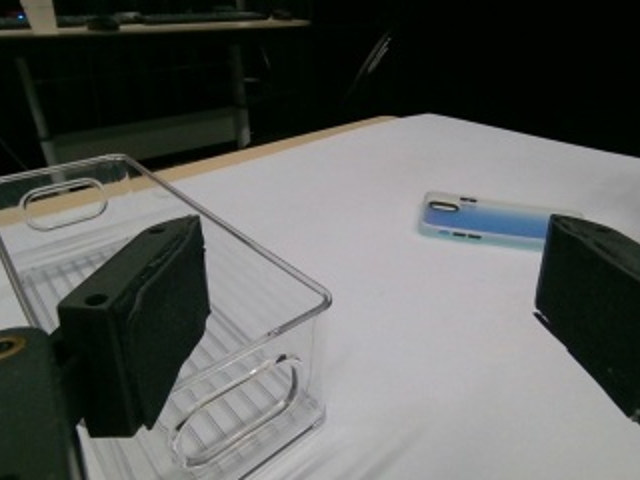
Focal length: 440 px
1. Estimate the distance between the camera and the bin at pixel (231, 309).
0.291 metres
2. At what distance from the camera does the surface at (253, 165) appear?
0.539 metres
3. Camera-to-surface at (131, 389) range?
0.073 metres
4. Work out how far the case at pixel (493, 221) is from the camera's viewpoint.
0.397 metres
5. Guess how far the surface at (529, 363) is from the lens.
0.246 metres
